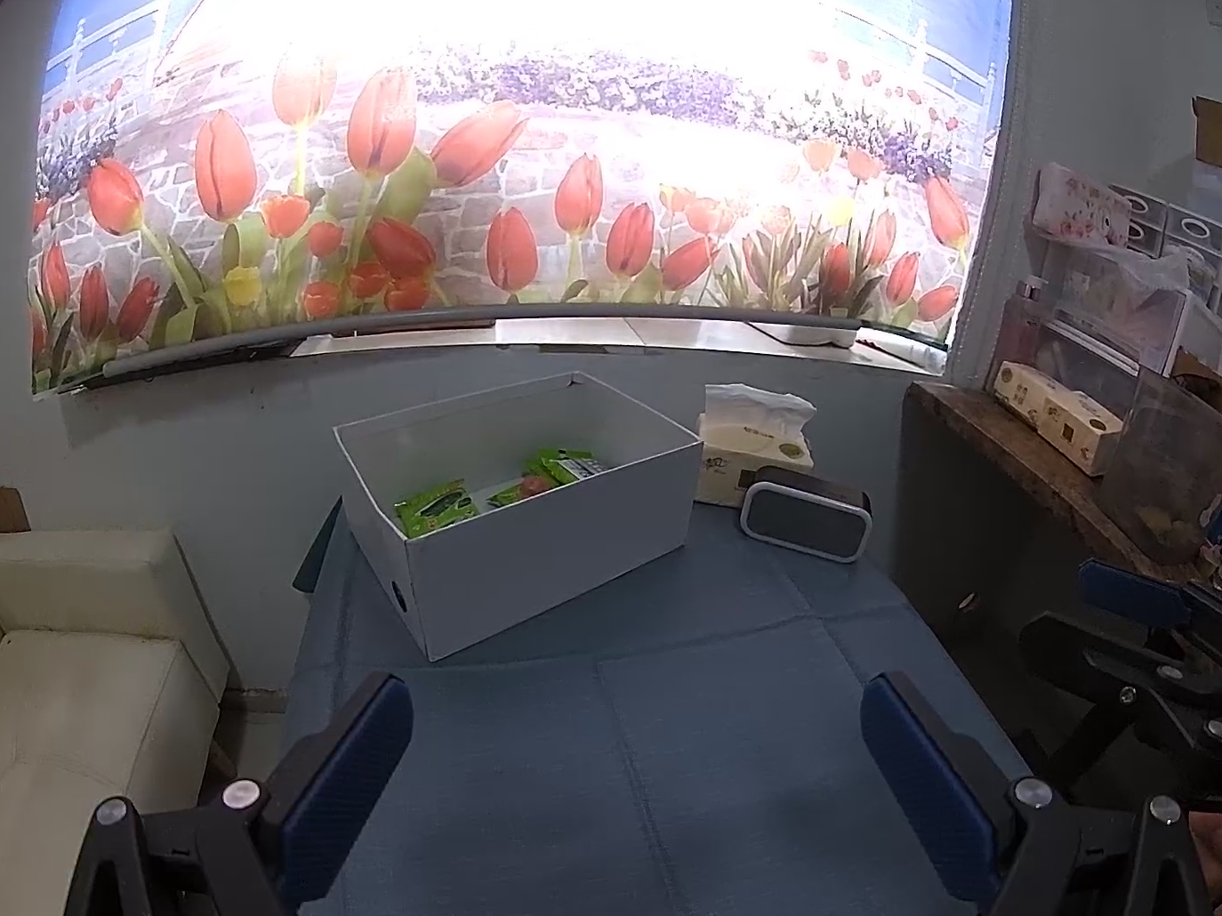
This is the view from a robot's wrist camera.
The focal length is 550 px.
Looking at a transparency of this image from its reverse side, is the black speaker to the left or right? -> left
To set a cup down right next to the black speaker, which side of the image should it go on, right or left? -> right
